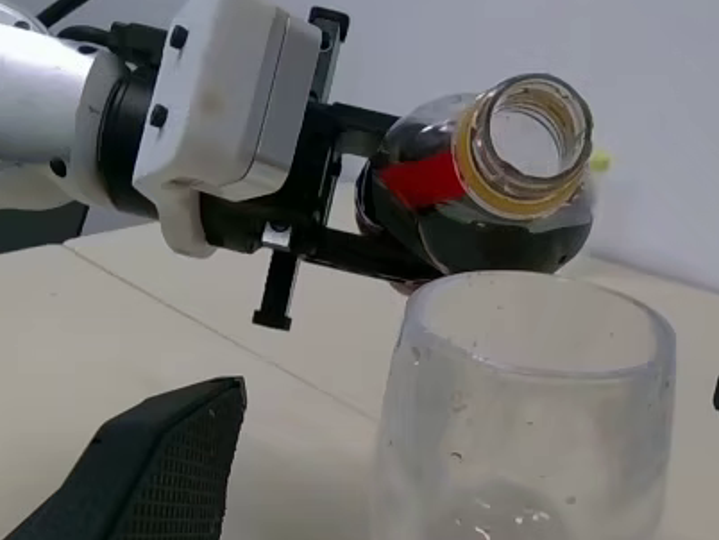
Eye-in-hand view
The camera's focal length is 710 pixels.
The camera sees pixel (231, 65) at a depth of 172 mm.
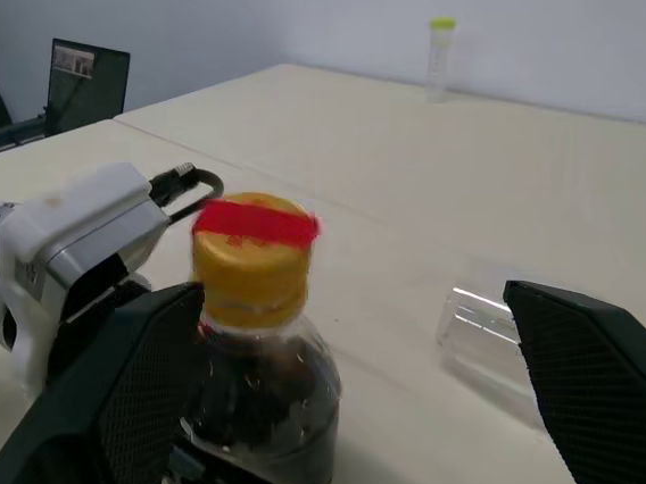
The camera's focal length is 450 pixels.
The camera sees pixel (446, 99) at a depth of 666 mm.
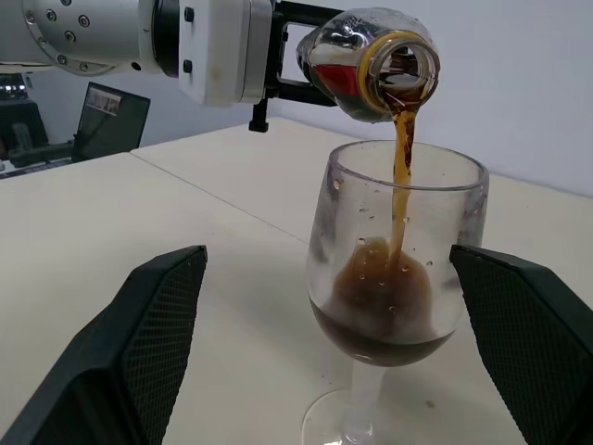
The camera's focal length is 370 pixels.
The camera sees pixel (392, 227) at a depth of 127 mm.
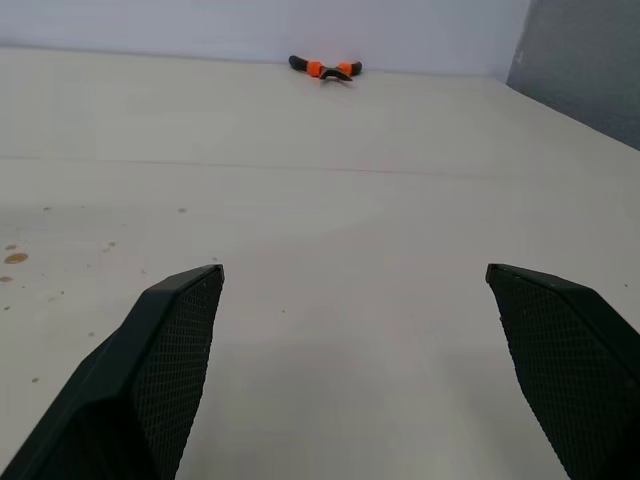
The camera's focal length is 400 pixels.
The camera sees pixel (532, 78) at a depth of 617 mm.
